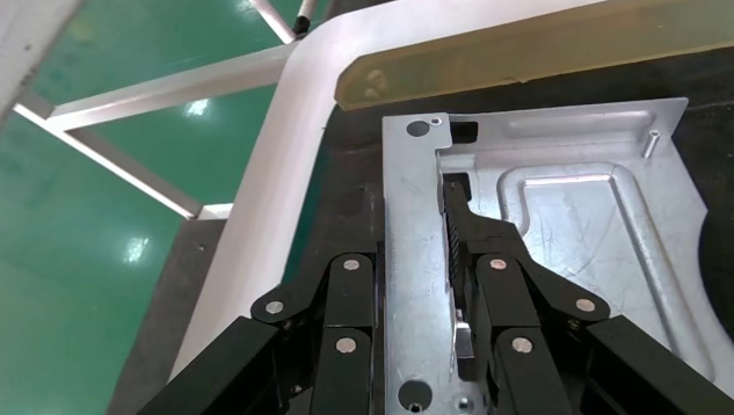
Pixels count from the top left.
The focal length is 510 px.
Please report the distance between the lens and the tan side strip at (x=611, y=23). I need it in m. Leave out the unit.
0.231
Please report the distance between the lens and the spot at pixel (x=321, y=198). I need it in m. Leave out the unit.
0.268
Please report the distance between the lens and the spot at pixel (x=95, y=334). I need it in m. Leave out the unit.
0.889
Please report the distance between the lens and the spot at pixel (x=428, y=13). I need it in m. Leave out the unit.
0.349
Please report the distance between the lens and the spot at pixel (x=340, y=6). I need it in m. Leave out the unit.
1.105
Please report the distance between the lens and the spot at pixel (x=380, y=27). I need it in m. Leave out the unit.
0.371
